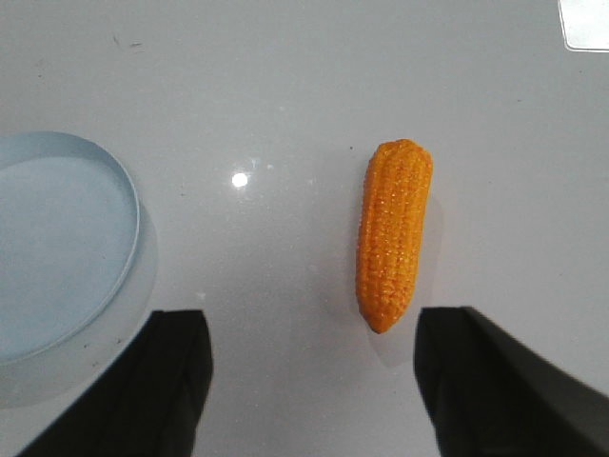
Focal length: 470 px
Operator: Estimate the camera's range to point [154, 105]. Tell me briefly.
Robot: 41.5 cm or so.
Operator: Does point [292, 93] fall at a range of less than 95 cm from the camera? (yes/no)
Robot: Yes.
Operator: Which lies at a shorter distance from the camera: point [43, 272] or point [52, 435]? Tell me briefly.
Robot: Point [52, 435] is closer.
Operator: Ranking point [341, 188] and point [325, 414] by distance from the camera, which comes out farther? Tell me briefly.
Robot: Point [341, 188] is further away.
